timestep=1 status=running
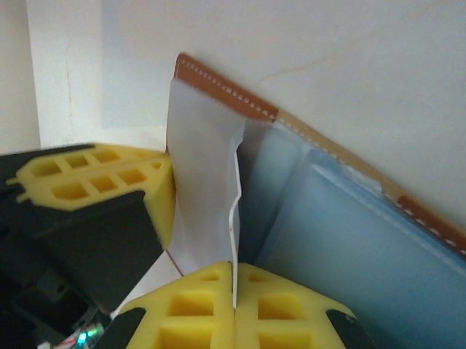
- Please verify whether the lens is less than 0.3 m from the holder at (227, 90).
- yes
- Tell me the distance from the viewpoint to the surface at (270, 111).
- 0.094 m
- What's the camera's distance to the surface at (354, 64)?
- 0.073 m
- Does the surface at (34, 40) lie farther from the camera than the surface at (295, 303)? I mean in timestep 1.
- yes
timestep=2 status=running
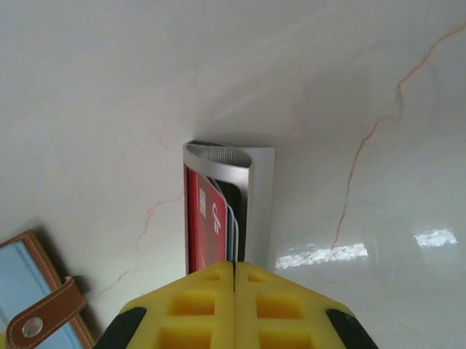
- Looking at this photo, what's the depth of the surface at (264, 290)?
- 0.072 m
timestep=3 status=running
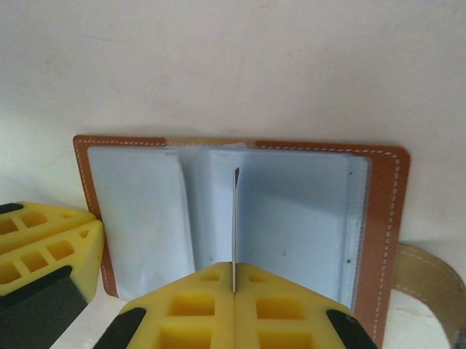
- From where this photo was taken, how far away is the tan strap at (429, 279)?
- 0.114 m
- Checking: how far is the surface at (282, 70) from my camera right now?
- 0.113 m
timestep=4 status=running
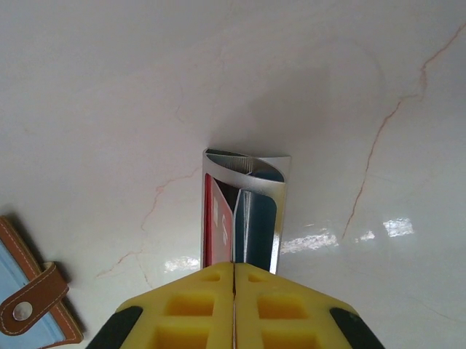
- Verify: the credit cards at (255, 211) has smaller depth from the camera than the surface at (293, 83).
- yes
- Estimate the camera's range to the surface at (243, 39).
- 0.132 m
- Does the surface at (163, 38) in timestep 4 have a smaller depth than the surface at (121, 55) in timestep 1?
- yes
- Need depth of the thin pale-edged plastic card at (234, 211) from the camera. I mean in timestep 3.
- 0.126 m
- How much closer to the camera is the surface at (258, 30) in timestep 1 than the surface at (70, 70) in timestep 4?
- 0.059 m
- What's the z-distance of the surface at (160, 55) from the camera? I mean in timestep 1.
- 0.144 m
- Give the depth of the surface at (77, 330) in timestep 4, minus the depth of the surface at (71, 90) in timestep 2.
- 0.037 m
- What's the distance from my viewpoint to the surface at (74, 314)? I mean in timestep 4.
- 0.206 m
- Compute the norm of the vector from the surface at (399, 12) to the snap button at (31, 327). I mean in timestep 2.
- 0.246 m
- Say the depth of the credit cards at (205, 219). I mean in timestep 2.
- 0.129 m
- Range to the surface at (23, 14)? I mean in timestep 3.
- 0.146 m
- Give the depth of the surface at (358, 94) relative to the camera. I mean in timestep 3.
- 0.106 m
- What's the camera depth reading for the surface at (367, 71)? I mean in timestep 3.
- 0.103 m
